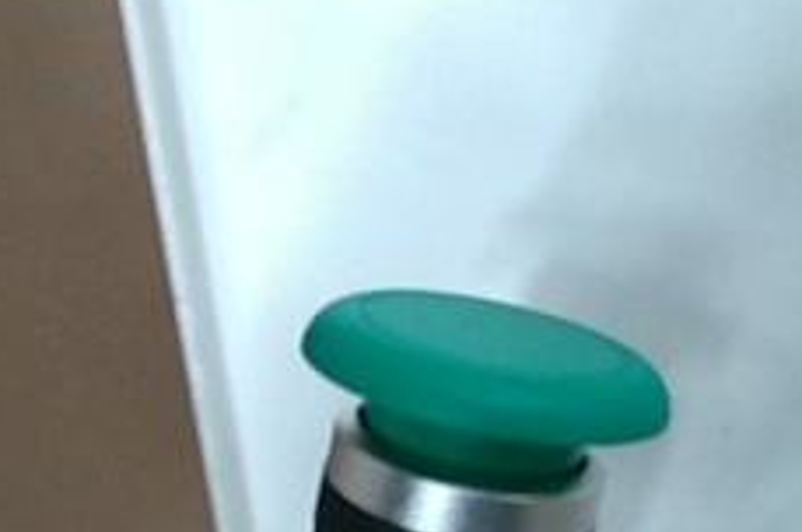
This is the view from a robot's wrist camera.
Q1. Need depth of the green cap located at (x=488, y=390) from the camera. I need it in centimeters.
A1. approximately 13.3 centimeters

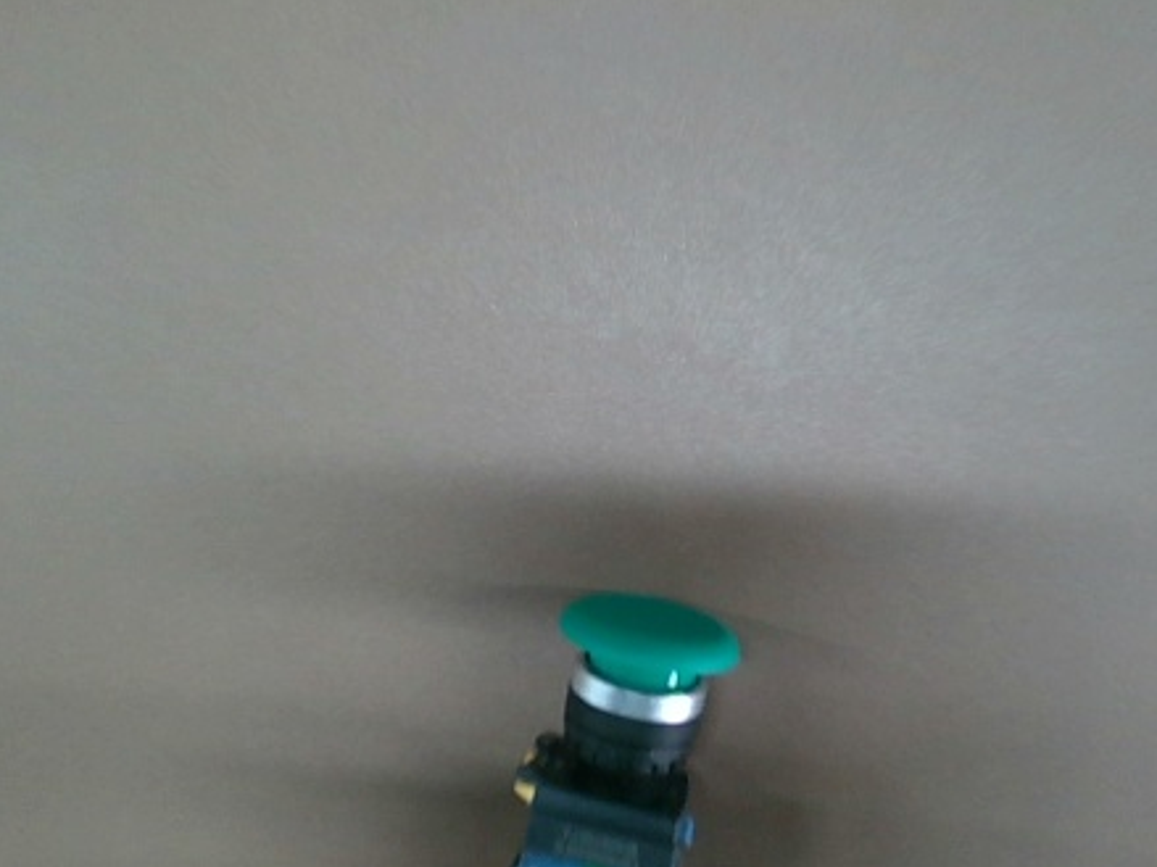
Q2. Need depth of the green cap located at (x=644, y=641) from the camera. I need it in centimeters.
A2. approximately 20.8 centimeters

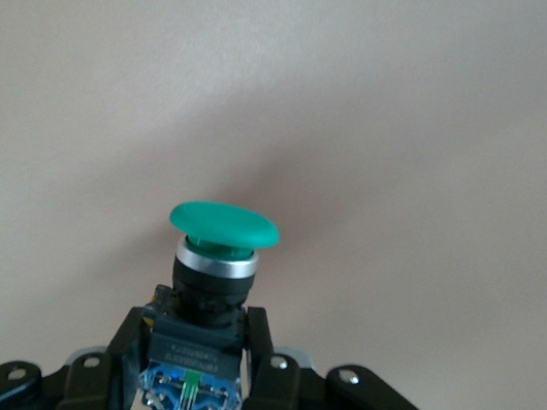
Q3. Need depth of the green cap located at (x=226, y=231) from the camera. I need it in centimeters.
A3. approximately 13.3 centimeters

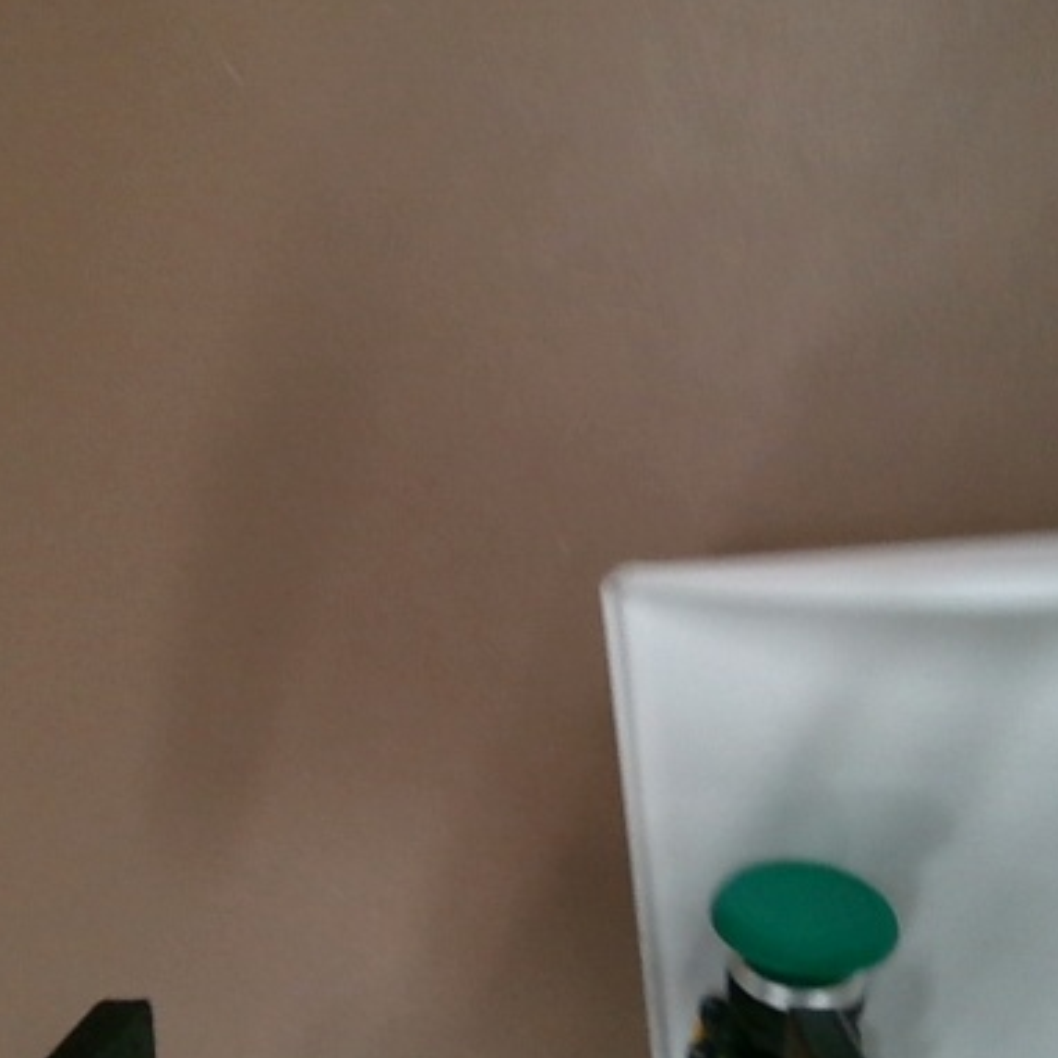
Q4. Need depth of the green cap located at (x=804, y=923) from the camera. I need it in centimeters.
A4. approximately 27.3 centimeters

